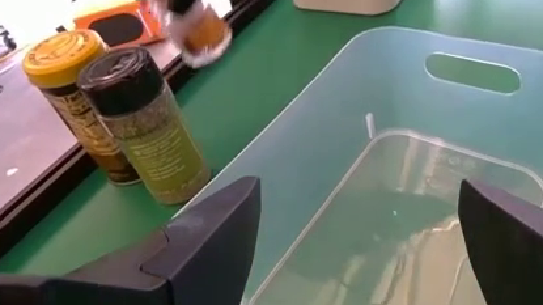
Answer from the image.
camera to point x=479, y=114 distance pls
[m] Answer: 0.252 meters
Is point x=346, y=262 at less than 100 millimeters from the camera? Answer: no
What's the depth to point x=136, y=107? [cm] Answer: 25.2 centimeters
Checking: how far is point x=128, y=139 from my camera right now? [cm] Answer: 26.6 centimeters
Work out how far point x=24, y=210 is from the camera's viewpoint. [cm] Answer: 32.7 centimeters
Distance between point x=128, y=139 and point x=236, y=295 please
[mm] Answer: 195 millimeters
